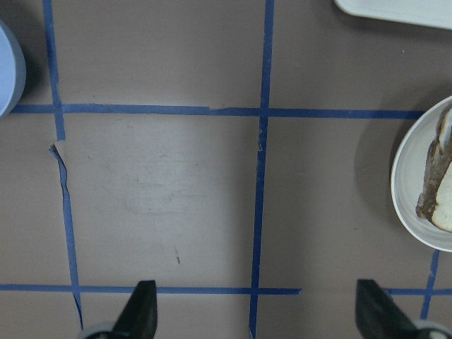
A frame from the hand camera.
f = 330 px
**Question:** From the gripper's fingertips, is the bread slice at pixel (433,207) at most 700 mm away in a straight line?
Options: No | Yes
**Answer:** Yes

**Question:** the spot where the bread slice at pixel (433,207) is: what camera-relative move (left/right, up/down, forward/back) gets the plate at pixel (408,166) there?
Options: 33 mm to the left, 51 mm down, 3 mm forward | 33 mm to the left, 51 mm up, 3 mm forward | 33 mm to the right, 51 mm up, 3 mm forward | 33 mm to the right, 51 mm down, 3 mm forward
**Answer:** 33 mm to the right, 51 mm down, 3 mm forward

